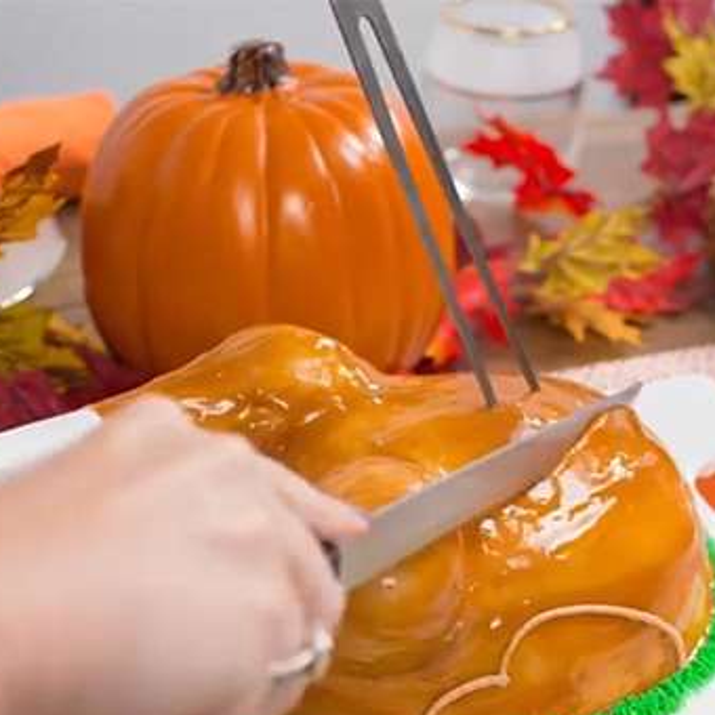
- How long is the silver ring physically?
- 20 mm
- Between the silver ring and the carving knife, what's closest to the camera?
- the silver ring
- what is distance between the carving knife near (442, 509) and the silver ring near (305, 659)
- 165 mm
